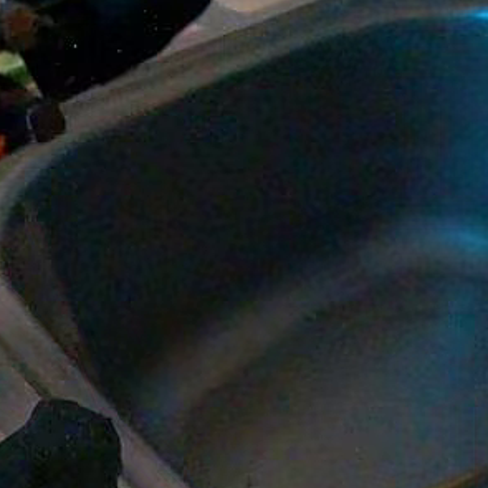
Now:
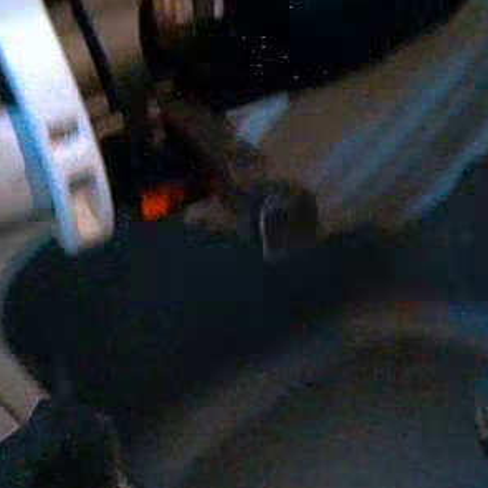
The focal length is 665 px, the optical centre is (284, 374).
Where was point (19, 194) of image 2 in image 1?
moved
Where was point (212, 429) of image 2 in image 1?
[226, 357]
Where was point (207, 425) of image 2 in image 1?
[221, 354]
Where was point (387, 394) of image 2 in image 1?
[406, 324]
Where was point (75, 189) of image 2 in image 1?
moved
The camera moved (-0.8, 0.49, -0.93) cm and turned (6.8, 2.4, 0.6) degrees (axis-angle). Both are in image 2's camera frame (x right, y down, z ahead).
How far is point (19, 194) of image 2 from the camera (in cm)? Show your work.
In image 1: it moved, so can't triangulate
Estimated depth ≈ 12.4 cm
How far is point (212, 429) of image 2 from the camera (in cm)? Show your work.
In image 1: (226, 357)
Lens distortion: small
With the camera's turn undone = (226, 357) rotated by (-6.8, -2.4, -0.6) degrees = (198, 437)
Shift in x = 198 - 212 = -14 px
Pixels from centre = 198 - 284 = -86 px
Depth = (focal length * move right - pixels from centre * move ahead) / shift = (665 * (-0.8) - (-86) * (-0.93)) / (-14) = (-532 - 79.98) / (-14) = -611.98 / (-14) = 43.7 cm
